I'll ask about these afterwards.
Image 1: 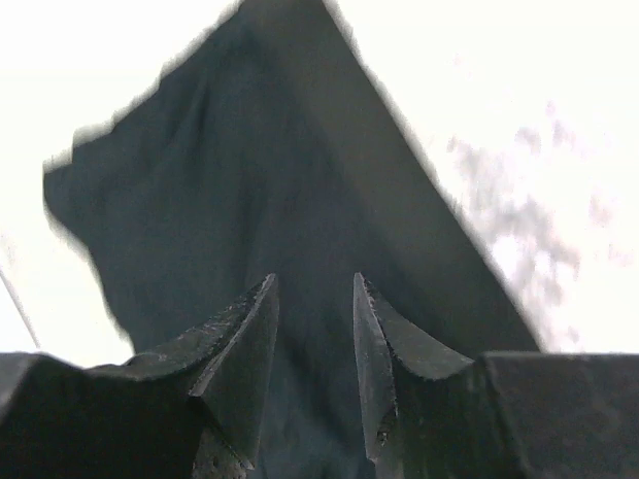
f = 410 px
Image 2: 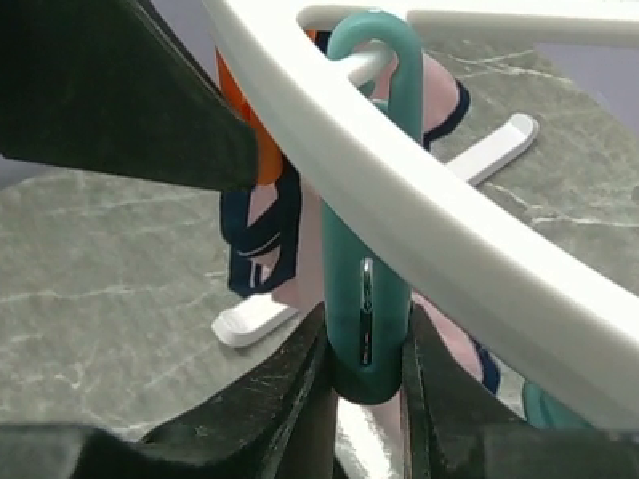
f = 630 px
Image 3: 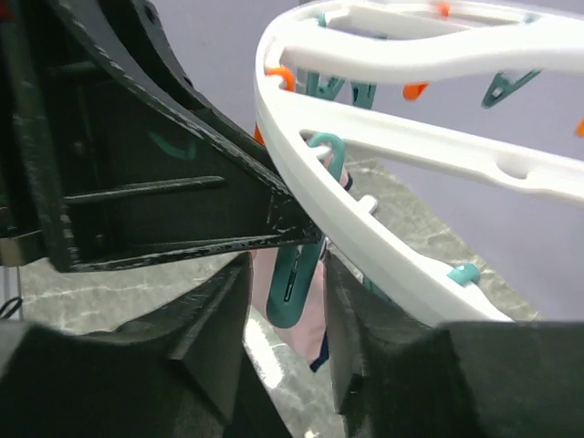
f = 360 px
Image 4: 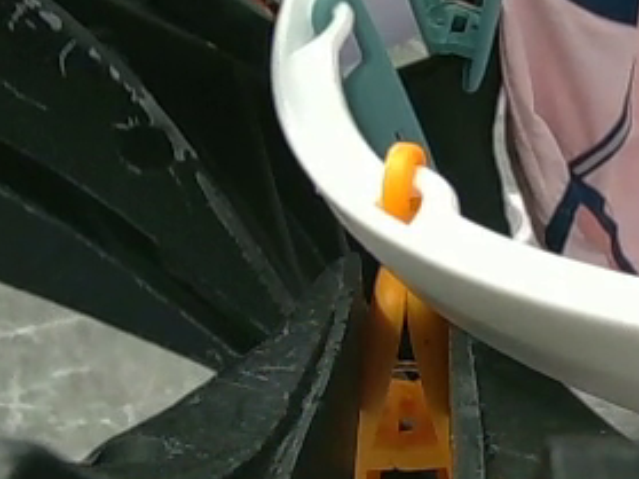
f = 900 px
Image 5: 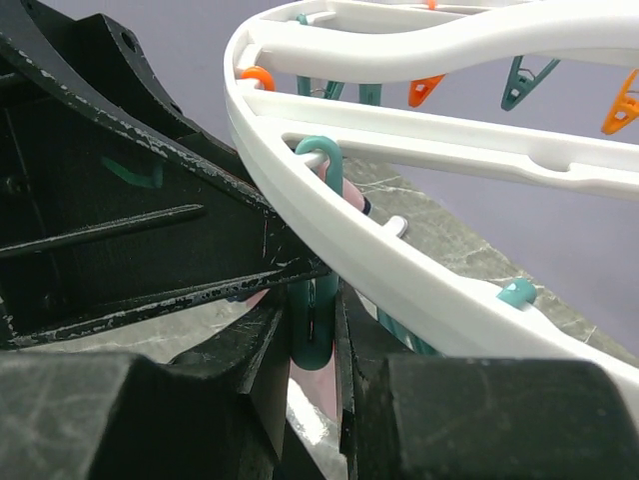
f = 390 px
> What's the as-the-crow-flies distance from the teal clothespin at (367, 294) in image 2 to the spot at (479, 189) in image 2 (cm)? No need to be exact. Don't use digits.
fifty-three centimetres
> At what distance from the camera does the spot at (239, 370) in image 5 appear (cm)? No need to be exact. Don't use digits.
eight centimetres
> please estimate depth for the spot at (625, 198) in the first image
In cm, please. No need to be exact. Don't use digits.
seventeen centimetres
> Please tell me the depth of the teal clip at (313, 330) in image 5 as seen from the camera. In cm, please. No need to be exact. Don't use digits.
twelve centimetres
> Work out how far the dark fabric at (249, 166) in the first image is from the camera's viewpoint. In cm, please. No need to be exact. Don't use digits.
twenty-two centimetres
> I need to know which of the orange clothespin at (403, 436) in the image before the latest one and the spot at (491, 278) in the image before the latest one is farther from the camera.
the orange clothespin at (403, 436) in the image before the latest one
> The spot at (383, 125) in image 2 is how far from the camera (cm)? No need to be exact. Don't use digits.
eight centimetres
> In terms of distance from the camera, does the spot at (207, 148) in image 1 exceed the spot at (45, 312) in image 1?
no
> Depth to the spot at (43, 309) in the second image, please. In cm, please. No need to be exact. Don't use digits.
sixty centimetres
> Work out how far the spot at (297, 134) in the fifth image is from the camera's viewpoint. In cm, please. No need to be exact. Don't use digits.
eleven centimetres
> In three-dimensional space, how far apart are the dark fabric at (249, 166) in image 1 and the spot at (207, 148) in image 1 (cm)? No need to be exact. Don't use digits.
three centimetres
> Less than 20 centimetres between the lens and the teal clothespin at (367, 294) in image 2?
yes
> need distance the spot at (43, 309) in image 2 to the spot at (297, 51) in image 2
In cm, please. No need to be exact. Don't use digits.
fifty-seven centimetres
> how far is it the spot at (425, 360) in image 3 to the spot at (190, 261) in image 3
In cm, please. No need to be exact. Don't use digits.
sixty-one centimetres
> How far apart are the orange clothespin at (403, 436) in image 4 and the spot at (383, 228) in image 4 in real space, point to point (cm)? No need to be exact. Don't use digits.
four centimetres
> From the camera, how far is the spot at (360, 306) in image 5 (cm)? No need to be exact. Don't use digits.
eleven centimetres
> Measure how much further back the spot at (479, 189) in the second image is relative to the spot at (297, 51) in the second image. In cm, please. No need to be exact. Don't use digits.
fifty-three centimetres
